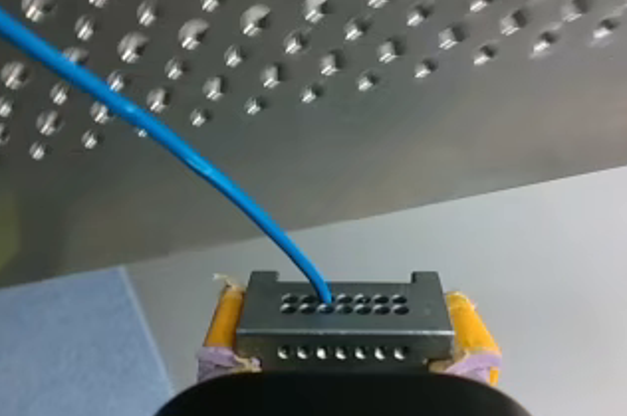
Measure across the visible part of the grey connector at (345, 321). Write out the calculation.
Actual size ~ 4.0 cm
Endpoints: (239, 321), (449, 321)
Apparent size = 449 - 239 = 210 px
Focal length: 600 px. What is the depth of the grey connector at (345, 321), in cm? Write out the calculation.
Distance = focal length * actual size / apparent size = 600 * 4.0 / 210 = 11.4 cm
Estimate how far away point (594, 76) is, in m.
0.210
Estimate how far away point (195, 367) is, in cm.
47.4
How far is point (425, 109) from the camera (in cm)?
21.5
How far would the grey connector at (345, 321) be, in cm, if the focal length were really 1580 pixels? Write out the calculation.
Distance = focal length * actual size / apparent size = 1580 * 4.0 / 210 = 30.1 cm
